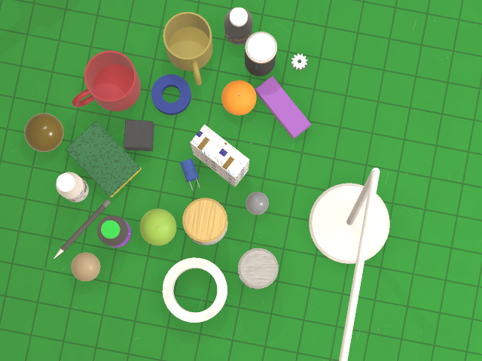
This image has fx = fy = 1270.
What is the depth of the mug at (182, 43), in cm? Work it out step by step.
True size ≈ 8.8 cm
Endpoints: (163, 37), (211, 54)
Apparent size = sqrt((211 - 163)^2 + (54 - 37)^2) = 51 px
Depth = focal length * true size / apparent size = 1270 * 8.8 / 51 = 219.1 cm
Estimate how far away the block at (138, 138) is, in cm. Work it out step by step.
True size ≈ 5.0 cm
Endpoints: (138, 149), (139, 120)
Apparent size = sqrt((139 - 138)^2 + (149 - 120)^2) = 29 px
Depth = focal length * true size / apparent size = 1270 * 5.0 / 29 = 219.0 cm
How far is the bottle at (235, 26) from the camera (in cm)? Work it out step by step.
True size ≈ 4.6 cm
Endpoints: (224, 26), (251, 26)
Apparent size = 251 - 224 = 27 px
Depth = focal length * true size / apparent size = 1270 * 4.6 / 27 = 216.4 cm
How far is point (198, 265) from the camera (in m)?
2.15
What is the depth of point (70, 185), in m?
2.07
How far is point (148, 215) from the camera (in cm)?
215.1
